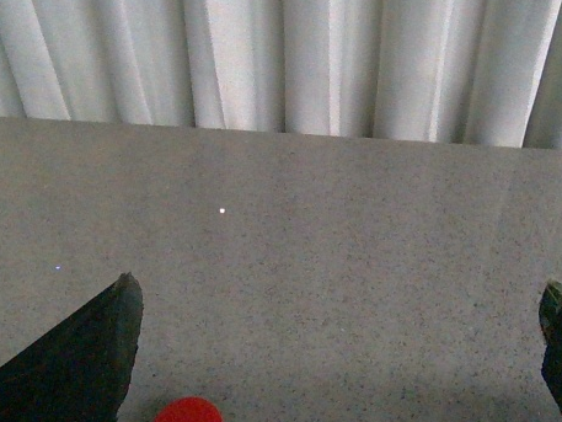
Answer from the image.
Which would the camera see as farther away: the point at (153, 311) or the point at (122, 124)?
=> The point at (122, 124)
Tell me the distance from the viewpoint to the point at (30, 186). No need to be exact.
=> Around 0.62 meters
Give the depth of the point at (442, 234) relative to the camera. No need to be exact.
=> Around 0.52 meters
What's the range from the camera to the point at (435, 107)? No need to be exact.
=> Around 0.68 meters
